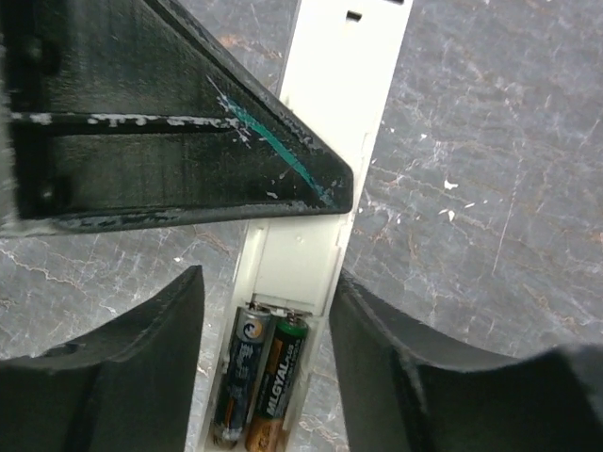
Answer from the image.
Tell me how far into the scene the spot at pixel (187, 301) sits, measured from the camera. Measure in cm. 11.0
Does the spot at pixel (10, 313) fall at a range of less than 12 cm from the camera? No.
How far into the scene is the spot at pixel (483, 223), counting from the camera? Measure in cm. 33.4
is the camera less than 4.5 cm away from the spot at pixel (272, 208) No.
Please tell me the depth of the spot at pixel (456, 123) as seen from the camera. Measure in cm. 35.1
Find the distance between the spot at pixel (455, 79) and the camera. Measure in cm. 36.0
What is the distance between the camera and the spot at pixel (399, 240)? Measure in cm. 32.9
